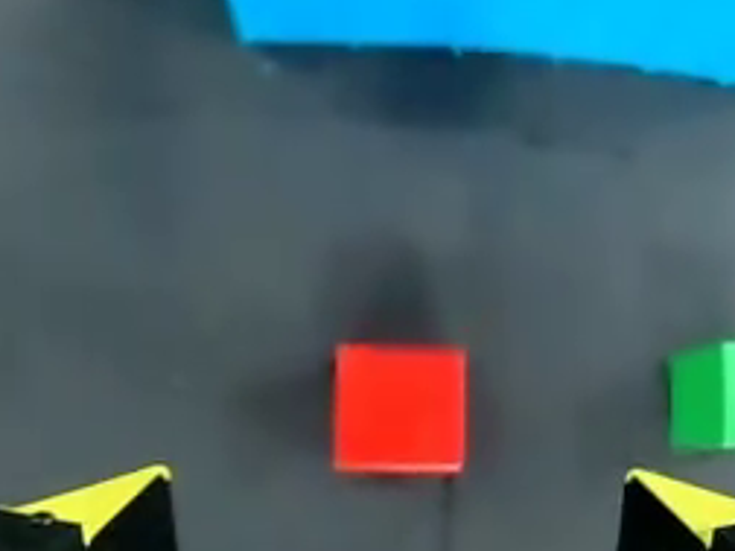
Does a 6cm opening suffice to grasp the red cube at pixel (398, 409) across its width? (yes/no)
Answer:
yes
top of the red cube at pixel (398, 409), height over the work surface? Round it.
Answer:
3cm
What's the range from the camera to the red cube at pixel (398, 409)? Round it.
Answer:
14cm
